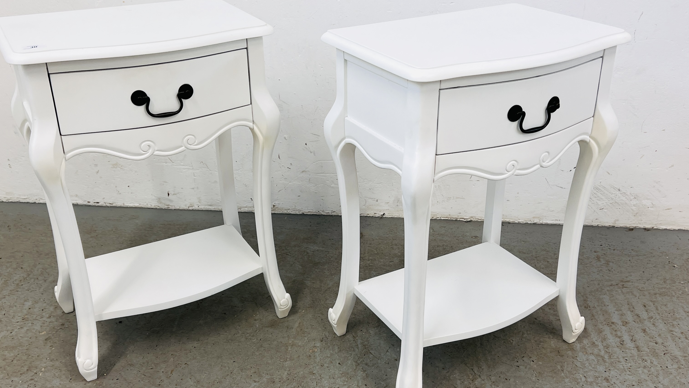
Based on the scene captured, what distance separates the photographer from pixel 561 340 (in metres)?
1.83

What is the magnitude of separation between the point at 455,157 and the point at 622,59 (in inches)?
48.3

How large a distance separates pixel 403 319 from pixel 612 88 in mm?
1285

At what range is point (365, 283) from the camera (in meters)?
1.75

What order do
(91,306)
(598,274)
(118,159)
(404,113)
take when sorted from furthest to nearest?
(118,159) > (598,274) > (91,306) > (404,113)

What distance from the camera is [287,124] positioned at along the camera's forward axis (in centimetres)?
238

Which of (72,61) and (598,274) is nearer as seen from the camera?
(72,61)

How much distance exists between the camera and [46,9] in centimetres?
229

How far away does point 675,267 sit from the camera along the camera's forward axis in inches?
85.8

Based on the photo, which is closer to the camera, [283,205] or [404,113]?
[404,113]

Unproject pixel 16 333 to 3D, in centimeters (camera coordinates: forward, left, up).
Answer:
(186, 101, -43)

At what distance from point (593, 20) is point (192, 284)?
5.38 ft

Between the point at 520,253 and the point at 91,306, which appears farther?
the point at 520,253

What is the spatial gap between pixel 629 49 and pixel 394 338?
4.31ft

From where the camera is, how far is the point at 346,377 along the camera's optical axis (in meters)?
1.69

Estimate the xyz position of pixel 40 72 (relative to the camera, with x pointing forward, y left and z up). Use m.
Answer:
(1.33, 0.66, 0.26)

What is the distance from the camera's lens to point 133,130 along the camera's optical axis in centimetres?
145

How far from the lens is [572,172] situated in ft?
7.78

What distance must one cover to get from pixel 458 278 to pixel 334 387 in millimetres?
475

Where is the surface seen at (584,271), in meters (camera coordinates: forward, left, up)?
(2.16, -0.86, -0.28)

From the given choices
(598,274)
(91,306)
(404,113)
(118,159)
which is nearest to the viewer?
(404,113)

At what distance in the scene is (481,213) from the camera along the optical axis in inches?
98.5

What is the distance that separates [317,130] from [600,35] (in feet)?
3.99
